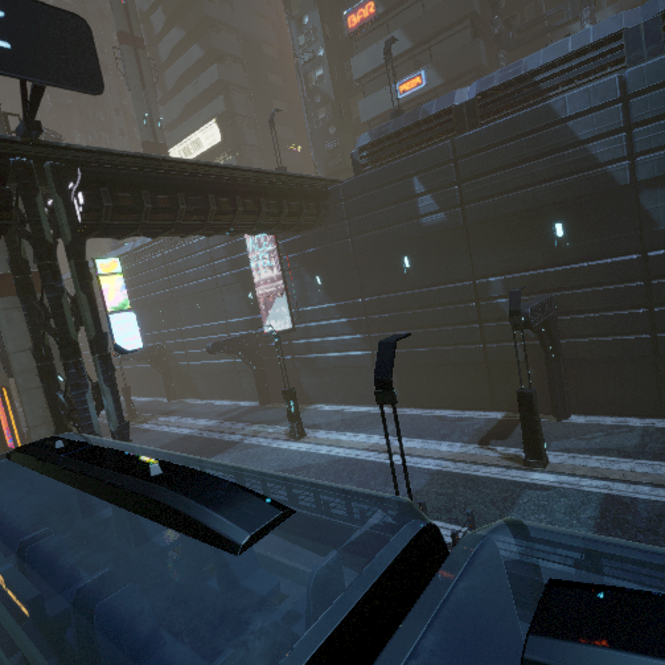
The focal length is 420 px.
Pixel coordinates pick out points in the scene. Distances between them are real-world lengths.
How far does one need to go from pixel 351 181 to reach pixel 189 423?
698 inches

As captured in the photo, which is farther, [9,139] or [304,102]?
[304,102]

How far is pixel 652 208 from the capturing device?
46.2 ft

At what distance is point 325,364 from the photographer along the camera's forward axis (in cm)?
2460

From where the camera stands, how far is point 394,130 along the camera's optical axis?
64.6 ft

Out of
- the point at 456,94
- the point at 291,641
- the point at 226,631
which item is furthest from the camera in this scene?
the point at 456,94

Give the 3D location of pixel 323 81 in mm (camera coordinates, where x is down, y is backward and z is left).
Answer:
(-20253, -34113, 735)

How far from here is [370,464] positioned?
52.1ft

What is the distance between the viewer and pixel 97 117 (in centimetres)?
6337

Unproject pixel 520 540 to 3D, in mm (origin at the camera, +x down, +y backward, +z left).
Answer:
(4978, -10083, -4503)

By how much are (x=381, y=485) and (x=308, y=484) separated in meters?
2.76

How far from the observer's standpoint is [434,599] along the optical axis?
247 cm

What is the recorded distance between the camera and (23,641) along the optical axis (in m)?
4.59

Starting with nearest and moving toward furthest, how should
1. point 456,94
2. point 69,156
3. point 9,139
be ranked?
point 9,139
point 69,156
point 456,94

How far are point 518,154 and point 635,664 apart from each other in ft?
58.0

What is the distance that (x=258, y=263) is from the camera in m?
26.8

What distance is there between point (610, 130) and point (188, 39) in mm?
45805

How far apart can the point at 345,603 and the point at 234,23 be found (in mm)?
54447

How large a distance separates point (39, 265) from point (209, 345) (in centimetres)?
1309

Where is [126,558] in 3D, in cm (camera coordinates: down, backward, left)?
(344, -648, 313)

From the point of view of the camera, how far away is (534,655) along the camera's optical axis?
178cm

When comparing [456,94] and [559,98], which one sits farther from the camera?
[456,94]

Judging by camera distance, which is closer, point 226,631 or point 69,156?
point 226,631
